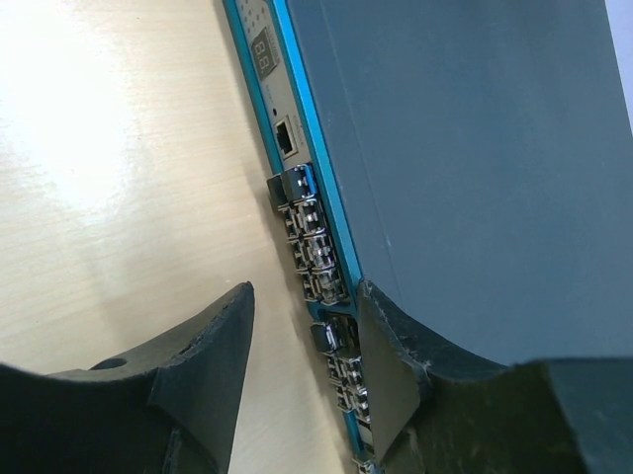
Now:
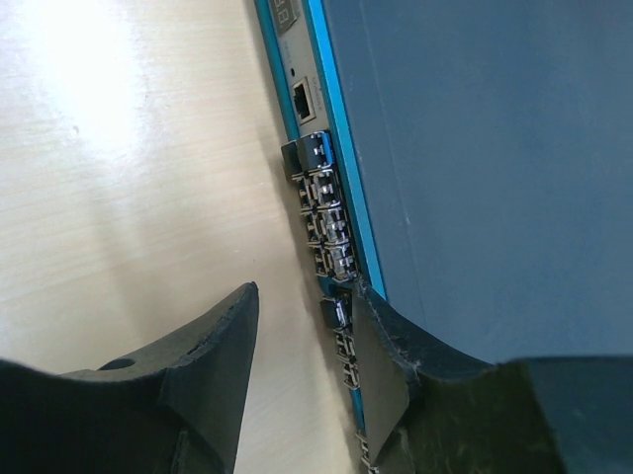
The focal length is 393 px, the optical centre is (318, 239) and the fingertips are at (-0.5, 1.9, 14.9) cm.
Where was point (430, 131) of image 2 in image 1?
[404, 161]
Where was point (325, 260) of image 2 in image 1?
[313, 285]
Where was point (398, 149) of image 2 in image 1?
[375, 178]
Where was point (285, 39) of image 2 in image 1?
[266, 83]
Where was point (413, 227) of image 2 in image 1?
[394, 249]
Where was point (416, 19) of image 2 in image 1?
[385, 61]
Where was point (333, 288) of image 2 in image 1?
[322, 313]
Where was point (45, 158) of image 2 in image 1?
[42, 199]
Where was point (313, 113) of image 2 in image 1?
[295, 148]
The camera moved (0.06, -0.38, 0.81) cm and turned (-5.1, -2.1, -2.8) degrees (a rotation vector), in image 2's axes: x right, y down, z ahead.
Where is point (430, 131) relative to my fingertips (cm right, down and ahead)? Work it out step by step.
In image 1: (404, 161)
Lens distortion: small
With the camera's turn undone = (404, 161) rotated by (5.1, 2.1, 2.8) degrees = (426, 128)
Disparity in x = 426 − 430 = -4 px, too small to triangulate
Estimated depth ≈ 15.7 cm
Right of the camera = (x − centre x) × depth ÷ focal length = (430 − 318) × 15.7 ÷ 393 = 4.5 cm
Down from the camera = (y − centre y) × depth ÷ focal length = (131 − 239) × 15.7 ÷ 393 = -4.3 cm
From the fingertips = (right, down, depth) − fingertips = (4.5, -4.3, 15.7) − (-0.5, 1.9, 14.9) = (5.0, -6.2, 0.8) cm
Would the fingertips close on that exact spot? no
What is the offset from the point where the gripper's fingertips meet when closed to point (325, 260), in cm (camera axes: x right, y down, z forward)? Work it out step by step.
In image 1: (313, 285)
Lens distortion: small
With the camera's turn undone = (313, 285) rotated by (5.1, 2.1, 2.8) degrees = (326, 250)
Disparity in y = 250 − 260 = -10 px
Pixels from centre = 250 − 239 = 11 px
Depth = (focal length × move down − pixels from centre × move ahead) ÷ disparity = (393 × (-0.38) − 11 × 0.81) ÷ (-10) = (-149.34 − 8.91) ÷ (-10) = -158.25 ÷ (-10) = 15.8 cm
Right of the camera = (x − centre x) × depth ÷ focal length = (325 − 318) × 15.8 ÷ 393 = 0.3 cm
Down from the camera = (y − centre y) × depth ÷ focal length = (260 − 239) × 15.8 ÷ 393 = 0.8 cm
From the fingertips = (right, down, depth) − fingertips = (0.3, 0.8, 15.8) − (-0.5, 1.9, 14.9) = (0.8, -1.1, 0.9) cm
Would the fingertips close on that exact spot? maybe
